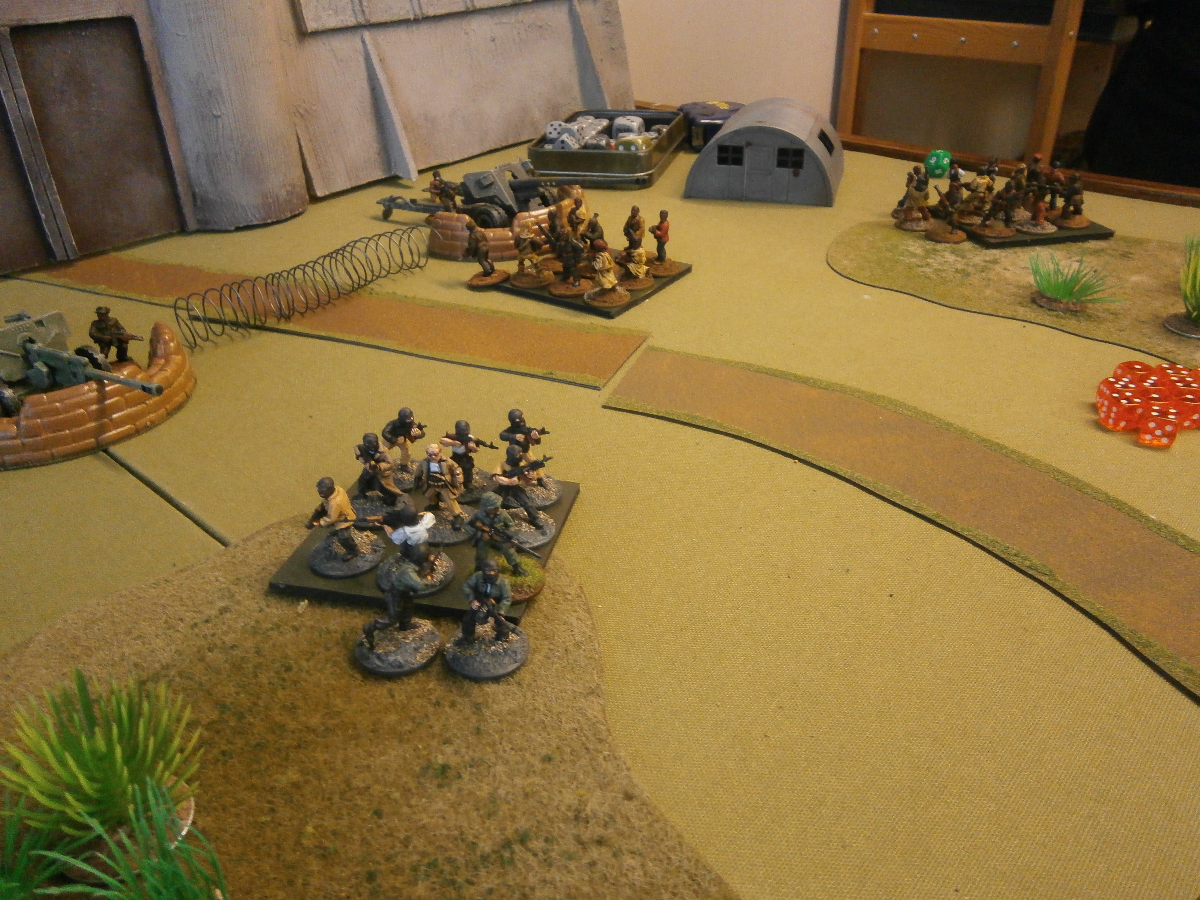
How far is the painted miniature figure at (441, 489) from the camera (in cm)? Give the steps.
Edge pixels: (432, 443), (457, 529)
Physical span ≈ 3.1 cm
Span in pixels = √((457 − 432)² + (529 − 443)²) = 90 px
Focal length ≈ 900 px
Distance from the camera = focal length × physical span ÷ span in pixels = 900 × 3.1 ÷ 90 = 31.0 cm
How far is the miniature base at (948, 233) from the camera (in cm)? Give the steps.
Edge pixels: (926, 229), (966, 240)
Physical span ≈ 2.6 cm
Span in pixels = √((966 − 926)² + (240 − 229)²) = 41 px
Distance from the camera = focal length × physical span ÷ span in pixels = 900 × 2.6 ÷ 41 = 57.1 cm
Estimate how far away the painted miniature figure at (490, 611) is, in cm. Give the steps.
Edge pixels: (488, 558), (488, 679)
Physical span ≈ 3.4 cm
Span in pixels = 679 − 558 = 121 px
Distance from the camera = focal length × physical span ÷ span in pixels = 900 × 3.4 ÷ 121 = 25.3 cm
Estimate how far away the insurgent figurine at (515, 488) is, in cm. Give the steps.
Edge pixels: (546, 456), (539, 529)
Physical span ≈ 2.5 cm
Span in pixels = √((546 − 539)² + (529 − 456)²) = 73 px
Distance from the camera = focal length × physical span ÷ span in pixels = 900 × 2.5 ÷ 73 = 30.8 cm
